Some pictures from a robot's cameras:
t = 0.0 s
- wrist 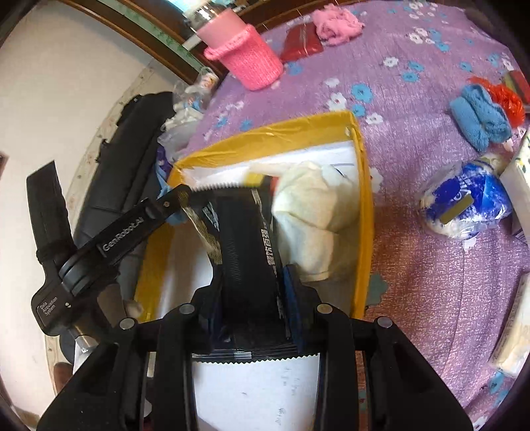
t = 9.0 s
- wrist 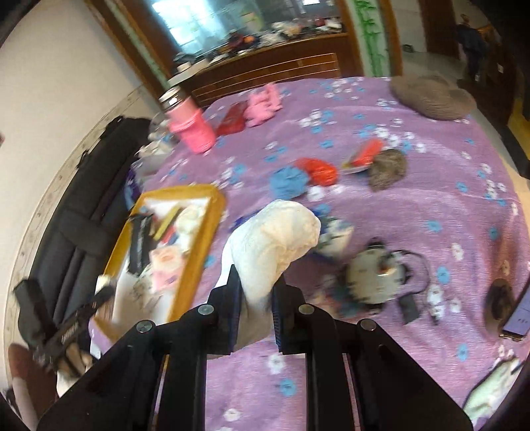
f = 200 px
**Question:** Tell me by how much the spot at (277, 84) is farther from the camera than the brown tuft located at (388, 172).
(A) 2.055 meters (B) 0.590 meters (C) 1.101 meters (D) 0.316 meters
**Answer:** D

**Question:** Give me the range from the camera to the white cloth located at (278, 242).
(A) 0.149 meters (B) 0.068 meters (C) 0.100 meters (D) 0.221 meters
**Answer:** C

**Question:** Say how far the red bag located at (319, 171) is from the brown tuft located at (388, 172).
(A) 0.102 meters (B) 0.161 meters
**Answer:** A

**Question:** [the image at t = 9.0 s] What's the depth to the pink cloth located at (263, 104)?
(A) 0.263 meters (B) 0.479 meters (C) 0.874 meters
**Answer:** B

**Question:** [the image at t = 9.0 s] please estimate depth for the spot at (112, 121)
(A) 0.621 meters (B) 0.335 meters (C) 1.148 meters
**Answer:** C

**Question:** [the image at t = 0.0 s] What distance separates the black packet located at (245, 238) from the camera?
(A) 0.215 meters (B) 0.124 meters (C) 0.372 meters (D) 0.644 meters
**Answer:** B

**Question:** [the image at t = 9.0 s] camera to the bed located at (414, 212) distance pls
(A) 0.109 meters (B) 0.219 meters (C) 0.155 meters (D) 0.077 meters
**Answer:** B

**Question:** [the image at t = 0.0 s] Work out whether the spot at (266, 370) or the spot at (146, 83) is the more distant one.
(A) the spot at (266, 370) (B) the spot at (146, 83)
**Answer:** B

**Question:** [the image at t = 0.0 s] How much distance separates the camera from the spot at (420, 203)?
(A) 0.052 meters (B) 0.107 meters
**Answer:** B

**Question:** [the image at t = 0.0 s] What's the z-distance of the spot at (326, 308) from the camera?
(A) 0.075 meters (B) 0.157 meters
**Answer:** A

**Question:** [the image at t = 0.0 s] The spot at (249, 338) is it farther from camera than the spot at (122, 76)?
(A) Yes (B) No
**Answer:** B

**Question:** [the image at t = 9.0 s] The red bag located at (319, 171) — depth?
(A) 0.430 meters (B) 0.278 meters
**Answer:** B

